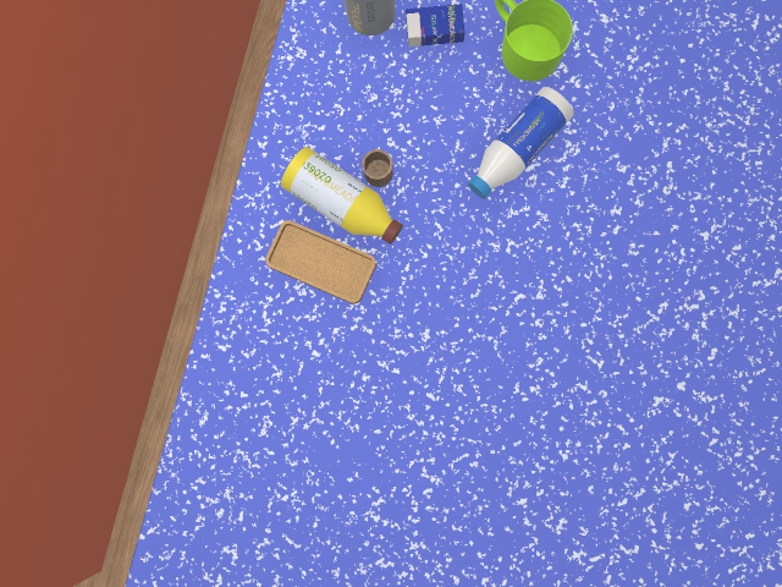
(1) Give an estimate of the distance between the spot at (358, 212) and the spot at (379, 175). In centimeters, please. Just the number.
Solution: 8.5
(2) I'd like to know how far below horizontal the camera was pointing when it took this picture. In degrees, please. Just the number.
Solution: 83
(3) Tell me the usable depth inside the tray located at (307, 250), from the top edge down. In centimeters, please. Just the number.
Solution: 1.2
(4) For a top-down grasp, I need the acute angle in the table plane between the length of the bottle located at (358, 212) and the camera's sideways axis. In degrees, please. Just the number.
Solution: 34
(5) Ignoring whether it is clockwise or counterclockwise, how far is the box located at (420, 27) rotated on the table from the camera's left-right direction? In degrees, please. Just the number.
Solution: 5
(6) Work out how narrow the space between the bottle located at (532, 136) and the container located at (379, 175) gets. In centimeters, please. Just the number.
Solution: 9.8
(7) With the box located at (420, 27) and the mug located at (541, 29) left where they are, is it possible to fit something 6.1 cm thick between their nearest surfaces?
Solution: no
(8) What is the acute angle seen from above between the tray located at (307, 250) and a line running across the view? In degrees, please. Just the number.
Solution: 24
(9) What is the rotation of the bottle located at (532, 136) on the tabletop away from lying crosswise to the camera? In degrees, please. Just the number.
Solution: 48
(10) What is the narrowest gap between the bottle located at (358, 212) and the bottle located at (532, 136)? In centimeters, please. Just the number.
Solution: 9.9
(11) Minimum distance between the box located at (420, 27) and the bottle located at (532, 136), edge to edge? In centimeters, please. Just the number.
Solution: 12.4
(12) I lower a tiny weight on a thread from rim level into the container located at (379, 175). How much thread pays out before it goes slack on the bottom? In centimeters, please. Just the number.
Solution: 3.5
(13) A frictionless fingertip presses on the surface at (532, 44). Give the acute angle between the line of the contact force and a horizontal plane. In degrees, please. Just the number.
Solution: 90
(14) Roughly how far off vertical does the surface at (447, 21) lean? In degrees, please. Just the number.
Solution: 90
